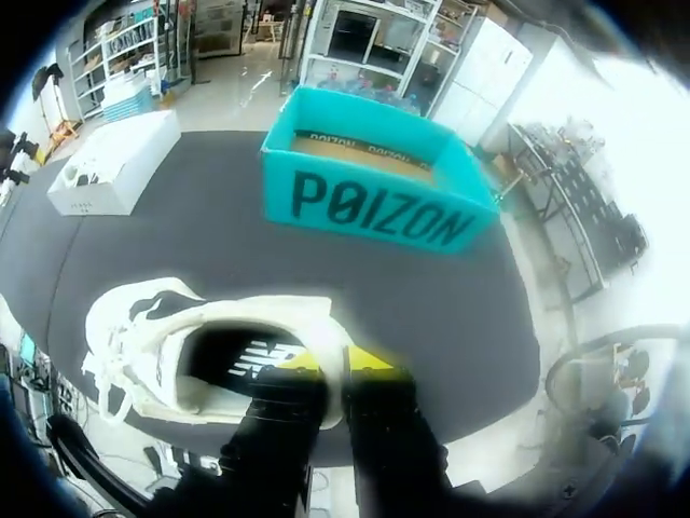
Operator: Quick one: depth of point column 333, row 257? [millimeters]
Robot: 390 mm.
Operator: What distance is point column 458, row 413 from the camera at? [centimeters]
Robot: 29.9 cm.
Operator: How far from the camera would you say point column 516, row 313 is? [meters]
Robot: 0.430 m.
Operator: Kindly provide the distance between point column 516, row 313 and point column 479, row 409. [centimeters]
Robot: 26.6 cm.
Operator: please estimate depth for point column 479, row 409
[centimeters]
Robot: 30.6 cm.
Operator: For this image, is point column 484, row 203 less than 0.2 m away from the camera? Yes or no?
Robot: No.
